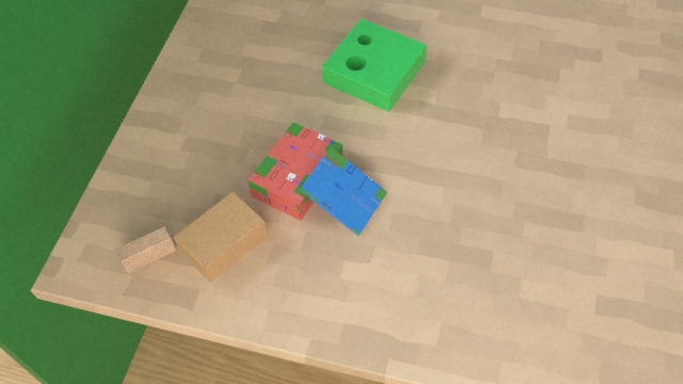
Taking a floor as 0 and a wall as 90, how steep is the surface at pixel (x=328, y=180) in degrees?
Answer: 27
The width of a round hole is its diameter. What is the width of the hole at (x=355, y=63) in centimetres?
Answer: 3
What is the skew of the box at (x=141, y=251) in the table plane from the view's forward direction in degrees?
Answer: 62
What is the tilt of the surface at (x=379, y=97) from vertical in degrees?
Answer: 1
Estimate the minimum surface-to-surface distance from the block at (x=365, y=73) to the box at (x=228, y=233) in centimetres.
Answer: 27
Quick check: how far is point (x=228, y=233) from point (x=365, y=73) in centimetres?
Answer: 35
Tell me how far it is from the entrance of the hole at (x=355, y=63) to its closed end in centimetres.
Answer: 3
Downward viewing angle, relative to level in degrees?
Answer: 57
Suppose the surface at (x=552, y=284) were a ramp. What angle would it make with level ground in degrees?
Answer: 0
